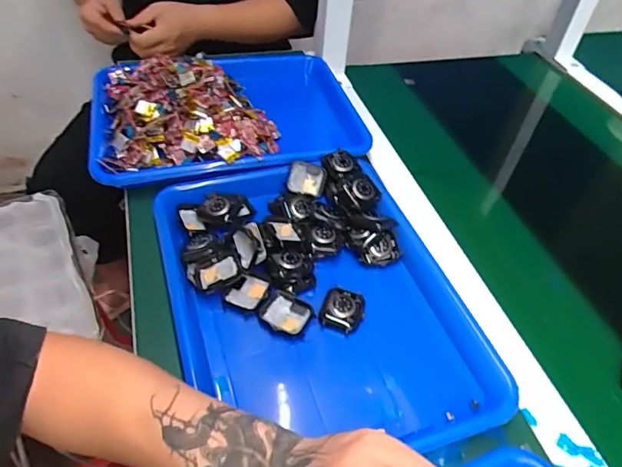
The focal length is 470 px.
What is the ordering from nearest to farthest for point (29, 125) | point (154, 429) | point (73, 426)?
point (154, 429), point (73, 426), point (29, 125)

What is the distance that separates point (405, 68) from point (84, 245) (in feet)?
2.178

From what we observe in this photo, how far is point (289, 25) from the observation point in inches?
36.02

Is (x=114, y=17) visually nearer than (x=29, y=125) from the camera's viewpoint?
Yes

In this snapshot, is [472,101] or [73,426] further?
[472,101]

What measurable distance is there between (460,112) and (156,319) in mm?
682

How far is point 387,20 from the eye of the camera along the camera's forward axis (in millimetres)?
1332

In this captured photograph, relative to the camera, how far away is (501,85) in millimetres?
890

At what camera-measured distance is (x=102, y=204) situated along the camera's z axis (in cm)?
107.4

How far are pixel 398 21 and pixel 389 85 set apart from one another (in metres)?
0.685

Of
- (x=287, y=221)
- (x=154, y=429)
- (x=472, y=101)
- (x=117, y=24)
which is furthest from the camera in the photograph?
(x=472, y=101)

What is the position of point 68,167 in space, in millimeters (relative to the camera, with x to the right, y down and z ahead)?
(-539, -148, 1051)

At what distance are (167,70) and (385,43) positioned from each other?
3.081 ft

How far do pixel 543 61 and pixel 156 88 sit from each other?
676 millimetres

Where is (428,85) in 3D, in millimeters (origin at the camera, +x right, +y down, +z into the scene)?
(218, -276, 882)

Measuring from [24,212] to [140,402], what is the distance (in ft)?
2.136

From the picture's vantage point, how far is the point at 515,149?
3.156 feet

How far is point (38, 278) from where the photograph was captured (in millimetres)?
704

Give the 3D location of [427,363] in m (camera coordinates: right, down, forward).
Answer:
(0.105, 0.118, 0.427)

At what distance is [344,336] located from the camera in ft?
1.407

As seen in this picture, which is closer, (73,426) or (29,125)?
(73,426)

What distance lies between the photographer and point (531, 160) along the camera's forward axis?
0.976 m

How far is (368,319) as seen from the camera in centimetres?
46.7
